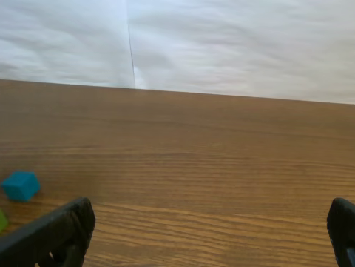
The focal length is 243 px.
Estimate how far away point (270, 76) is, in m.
0.60
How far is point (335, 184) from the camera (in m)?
0.37
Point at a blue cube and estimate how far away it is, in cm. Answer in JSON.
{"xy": [21, 186], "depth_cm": 30.3}
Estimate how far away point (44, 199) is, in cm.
31.7
